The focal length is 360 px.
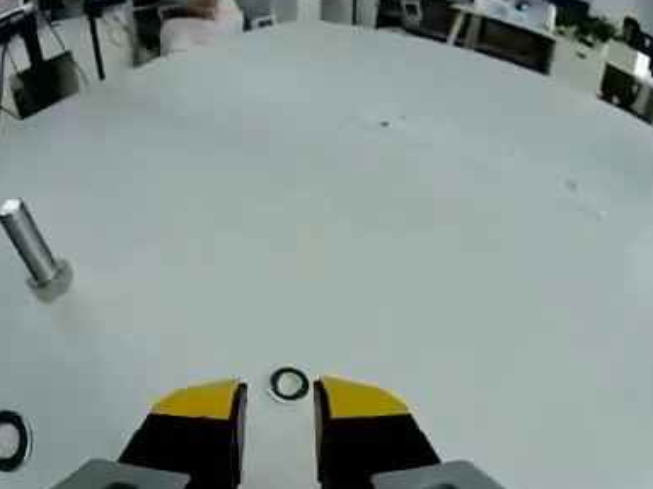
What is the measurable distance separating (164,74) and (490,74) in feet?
1.979

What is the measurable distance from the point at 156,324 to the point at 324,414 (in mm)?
129

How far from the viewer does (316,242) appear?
23.8cm

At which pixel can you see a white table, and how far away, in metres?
(464, 208), 0.277 metres

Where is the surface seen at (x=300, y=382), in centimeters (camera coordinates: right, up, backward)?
(-1.1, -6.7, -16.6)

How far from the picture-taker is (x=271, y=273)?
0.216 metres

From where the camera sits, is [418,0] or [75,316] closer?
[75,316]

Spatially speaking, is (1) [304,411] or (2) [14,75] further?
(2) [14,75]

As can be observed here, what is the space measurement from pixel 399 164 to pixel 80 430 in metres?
0.310

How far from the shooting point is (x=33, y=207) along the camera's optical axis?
9.57 inches

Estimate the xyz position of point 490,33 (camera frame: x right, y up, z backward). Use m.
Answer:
(2.119, 2.490, -3.560)

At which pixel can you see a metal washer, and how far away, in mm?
(5, 440), 109 mm

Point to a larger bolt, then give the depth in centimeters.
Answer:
(34,249), 16.2 centimeters

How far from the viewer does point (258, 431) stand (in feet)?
0.478

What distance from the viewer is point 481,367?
177mm

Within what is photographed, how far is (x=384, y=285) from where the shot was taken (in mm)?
215

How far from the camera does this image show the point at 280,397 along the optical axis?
15.9 cm

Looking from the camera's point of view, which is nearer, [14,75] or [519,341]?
[519,341]

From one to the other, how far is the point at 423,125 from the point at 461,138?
46mm

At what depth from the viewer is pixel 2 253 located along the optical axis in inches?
7.88
